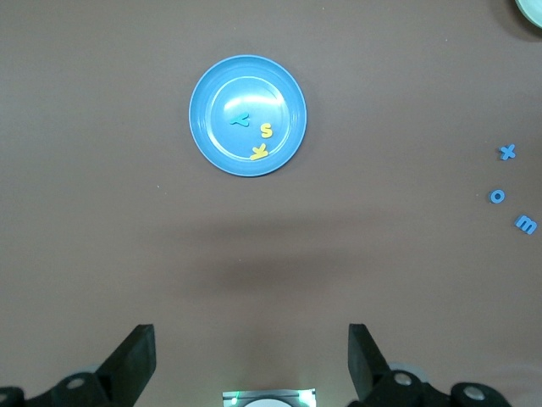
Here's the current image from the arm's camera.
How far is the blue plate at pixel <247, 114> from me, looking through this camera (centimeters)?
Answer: The camera is 56.8cm from the blue plate at pixel <247, 114>.
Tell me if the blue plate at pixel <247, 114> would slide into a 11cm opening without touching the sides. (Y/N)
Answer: N.
